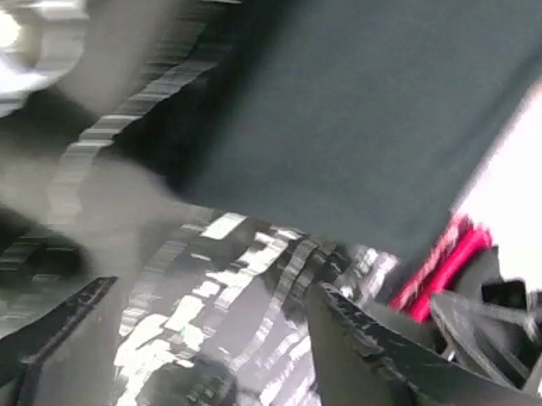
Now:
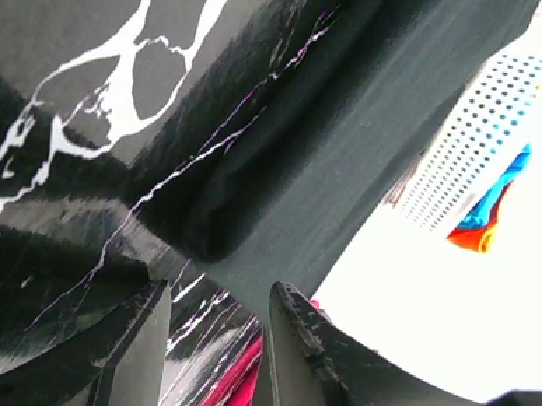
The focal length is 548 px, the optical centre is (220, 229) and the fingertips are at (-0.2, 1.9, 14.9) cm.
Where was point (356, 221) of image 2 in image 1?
[496, 121]
